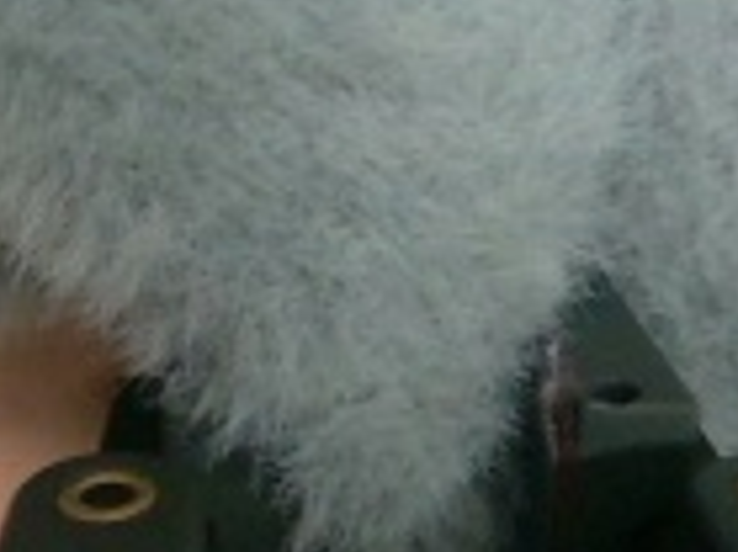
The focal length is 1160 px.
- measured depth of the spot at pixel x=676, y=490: 8.0 cm
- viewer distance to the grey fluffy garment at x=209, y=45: 8.7 cm
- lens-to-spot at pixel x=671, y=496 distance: 8.0 cm
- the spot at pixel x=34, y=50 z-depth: 8.5 cm
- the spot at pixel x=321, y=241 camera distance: 8.6 cm
